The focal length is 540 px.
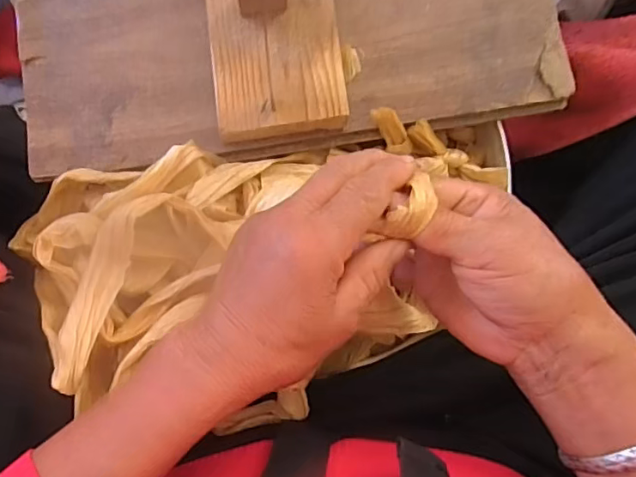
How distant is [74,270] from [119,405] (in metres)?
0.11

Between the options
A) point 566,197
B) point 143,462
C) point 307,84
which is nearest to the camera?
point 143,462

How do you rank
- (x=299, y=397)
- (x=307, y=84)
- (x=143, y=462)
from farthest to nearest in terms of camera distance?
1. (x=307, y=84)
2. (x=299, y=397)
3. (x=143, y=462)

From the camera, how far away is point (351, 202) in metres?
0.26

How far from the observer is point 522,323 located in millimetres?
268

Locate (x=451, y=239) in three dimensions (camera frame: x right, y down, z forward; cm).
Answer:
(6.3, 0.1, 27.0)

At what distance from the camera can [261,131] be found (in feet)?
1.21

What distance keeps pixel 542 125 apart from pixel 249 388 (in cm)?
36.2

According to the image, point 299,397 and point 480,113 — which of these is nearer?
point 299,397

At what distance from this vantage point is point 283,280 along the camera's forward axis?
24.6cm

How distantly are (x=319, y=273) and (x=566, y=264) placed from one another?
11.4 centimetres

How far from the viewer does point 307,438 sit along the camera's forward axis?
319 millimetres

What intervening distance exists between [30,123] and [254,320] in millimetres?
254

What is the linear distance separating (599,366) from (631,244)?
11.6 centimetres

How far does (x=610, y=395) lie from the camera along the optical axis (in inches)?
10.53

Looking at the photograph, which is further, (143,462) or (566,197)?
(566,197)

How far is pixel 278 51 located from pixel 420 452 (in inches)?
10.42

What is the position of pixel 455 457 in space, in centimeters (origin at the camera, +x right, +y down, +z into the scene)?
(7.4, 12.0, 30.9)

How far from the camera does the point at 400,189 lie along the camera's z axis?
0.918 ft

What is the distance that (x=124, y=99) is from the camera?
0.38 metres

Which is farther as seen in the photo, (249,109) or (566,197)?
(566,197)

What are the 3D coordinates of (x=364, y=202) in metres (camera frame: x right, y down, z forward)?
(0.021, -0.017, 0.260)

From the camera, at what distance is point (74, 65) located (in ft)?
1.26
